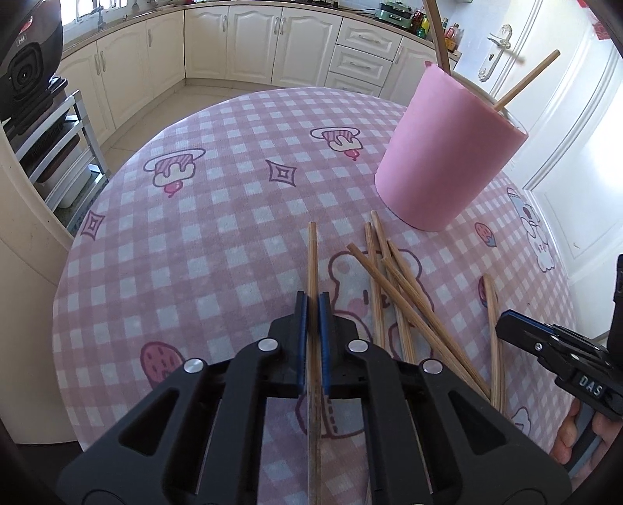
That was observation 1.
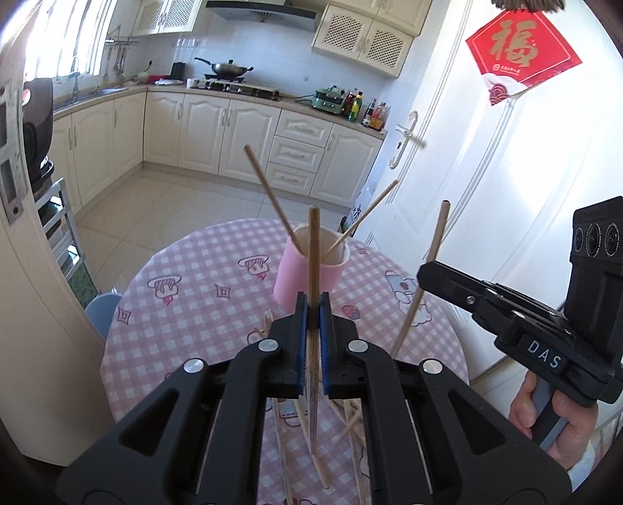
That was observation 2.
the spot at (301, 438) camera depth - 0.194 meters
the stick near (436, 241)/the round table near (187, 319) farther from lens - the round table
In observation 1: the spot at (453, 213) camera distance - 0.160 meters
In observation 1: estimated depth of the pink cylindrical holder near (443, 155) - 0.122 meters
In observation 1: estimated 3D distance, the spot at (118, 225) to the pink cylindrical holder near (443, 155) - 0.215 meters
